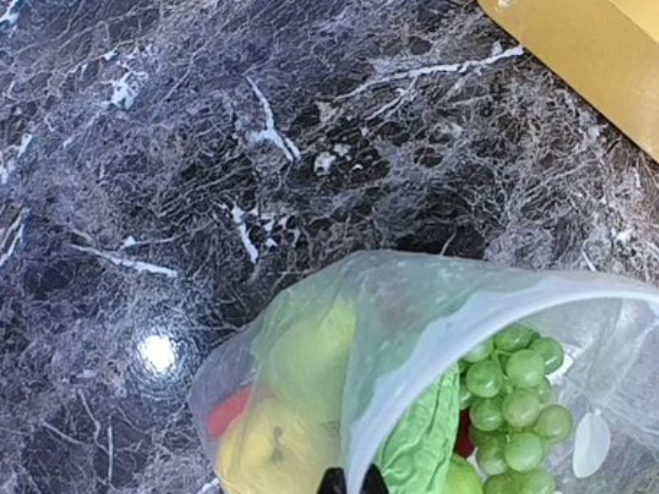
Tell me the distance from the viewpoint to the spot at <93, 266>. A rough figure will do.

32 cm

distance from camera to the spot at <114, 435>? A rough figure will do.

31 cm

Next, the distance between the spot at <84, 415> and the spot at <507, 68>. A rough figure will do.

40 cm

